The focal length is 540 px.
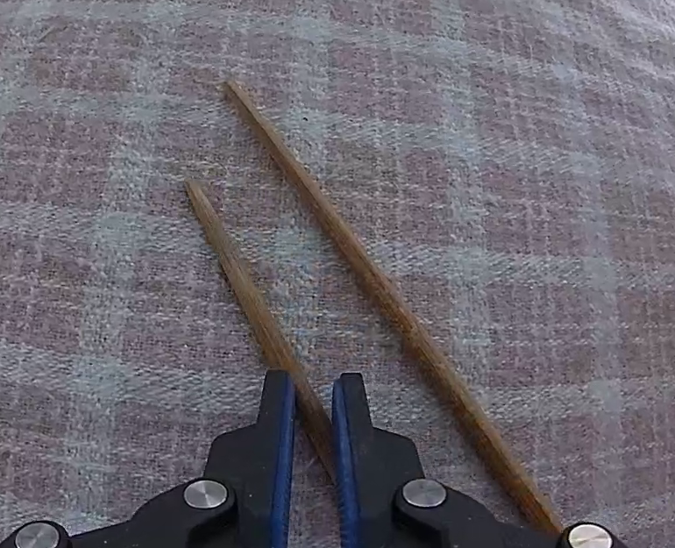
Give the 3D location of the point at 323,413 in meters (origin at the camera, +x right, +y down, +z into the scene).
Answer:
(-0.003, 0.034, 0.130)

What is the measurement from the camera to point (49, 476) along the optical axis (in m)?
0.112

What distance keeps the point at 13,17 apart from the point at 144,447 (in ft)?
0.478

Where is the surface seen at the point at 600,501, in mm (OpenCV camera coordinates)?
(79, 68, 137)

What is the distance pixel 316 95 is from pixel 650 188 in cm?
12.6

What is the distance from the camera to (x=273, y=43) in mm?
159

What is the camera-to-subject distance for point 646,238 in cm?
16.8

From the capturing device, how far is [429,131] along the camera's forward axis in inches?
6.30

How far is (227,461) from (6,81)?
0.134 metres

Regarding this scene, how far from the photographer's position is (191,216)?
0.138 m

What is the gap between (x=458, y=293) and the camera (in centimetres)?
14.7

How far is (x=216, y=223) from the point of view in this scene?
13.6 centimetres

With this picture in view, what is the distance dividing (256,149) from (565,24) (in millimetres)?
143

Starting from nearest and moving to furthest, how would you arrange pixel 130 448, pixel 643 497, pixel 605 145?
1. pixel 130 448
2. pixel 643 497
3. pixel 605 145

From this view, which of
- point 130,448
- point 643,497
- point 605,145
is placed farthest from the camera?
point 605,145

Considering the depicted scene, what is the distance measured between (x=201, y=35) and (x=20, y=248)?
0.281ft

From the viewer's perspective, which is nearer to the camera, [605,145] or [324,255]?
[324,255]

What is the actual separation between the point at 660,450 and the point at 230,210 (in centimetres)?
15.2

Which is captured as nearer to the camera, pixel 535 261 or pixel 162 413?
pixel 162 413

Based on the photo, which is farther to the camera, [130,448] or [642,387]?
[642,387]

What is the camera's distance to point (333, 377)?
5.25 inches

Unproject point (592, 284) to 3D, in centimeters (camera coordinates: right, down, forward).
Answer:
(8.0, 0.4, 15.7)

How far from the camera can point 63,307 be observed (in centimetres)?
12.4
